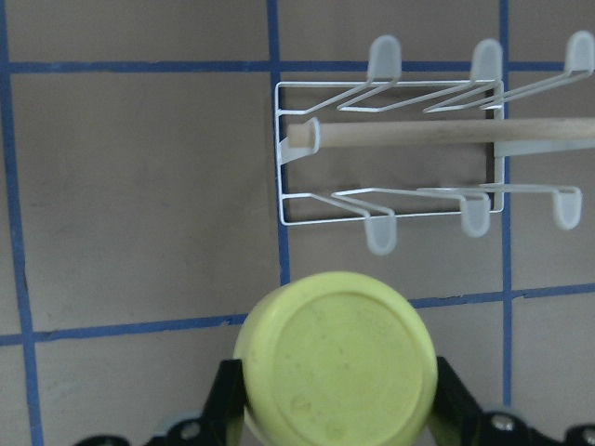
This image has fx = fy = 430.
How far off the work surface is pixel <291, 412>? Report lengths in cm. 29.6 cm
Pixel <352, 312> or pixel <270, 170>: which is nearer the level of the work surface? Pixel <270, 170>
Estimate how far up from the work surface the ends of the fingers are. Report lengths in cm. 26.6 cm
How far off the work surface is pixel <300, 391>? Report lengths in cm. 29.4 cm
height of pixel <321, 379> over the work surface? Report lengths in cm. 29.4 cm
